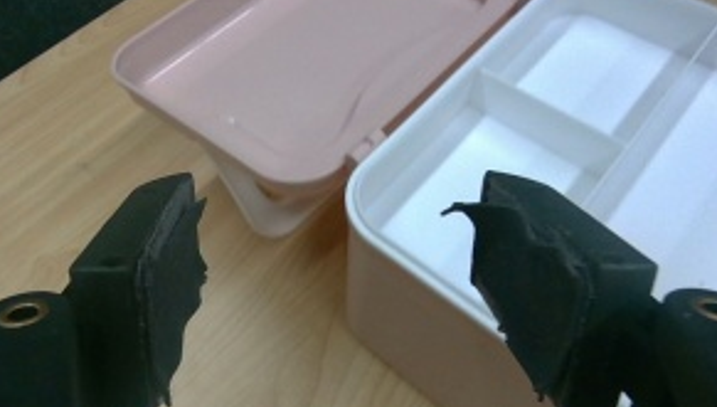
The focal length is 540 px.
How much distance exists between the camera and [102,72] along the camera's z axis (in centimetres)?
43.4

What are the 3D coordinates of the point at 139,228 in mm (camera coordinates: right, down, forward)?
(-35, 4, 81)

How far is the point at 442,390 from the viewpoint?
0.278 metres

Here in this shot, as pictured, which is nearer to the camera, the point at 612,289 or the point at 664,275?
the point at 612,289

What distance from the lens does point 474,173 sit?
0.852 feet

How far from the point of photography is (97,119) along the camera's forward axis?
405 mm

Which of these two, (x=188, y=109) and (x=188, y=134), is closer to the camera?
(x=188, y=134)

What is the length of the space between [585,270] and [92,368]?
0.072m

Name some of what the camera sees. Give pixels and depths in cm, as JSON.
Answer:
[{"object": "lid", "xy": [324, 53], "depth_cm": 32.2}]

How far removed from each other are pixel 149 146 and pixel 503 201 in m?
0.347

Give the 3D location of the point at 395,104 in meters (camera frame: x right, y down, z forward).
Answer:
(0.017, -0.048, 0.268)

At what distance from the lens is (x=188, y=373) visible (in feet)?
0.992

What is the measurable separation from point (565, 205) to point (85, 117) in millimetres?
405

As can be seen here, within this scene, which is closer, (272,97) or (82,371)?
(82,371)

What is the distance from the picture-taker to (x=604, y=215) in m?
0.249

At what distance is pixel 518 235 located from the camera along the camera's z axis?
0.095 meters

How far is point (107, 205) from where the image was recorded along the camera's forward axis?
36.2 centimetres

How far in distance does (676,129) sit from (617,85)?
0.036m
